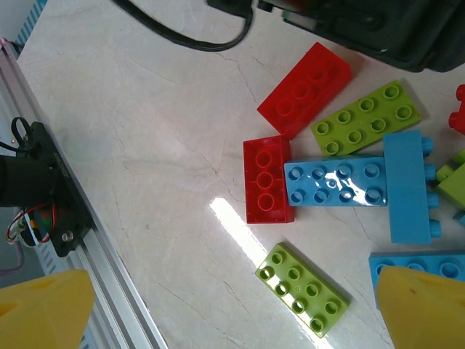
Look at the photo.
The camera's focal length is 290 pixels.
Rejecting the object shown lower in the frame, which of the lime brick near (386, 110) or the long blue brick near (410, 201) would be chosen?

the lime brick

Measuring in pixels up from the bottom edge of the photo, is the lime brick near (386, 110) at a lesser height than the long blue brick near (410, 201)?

no

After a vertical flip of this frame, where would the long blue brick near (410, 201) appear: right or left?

right

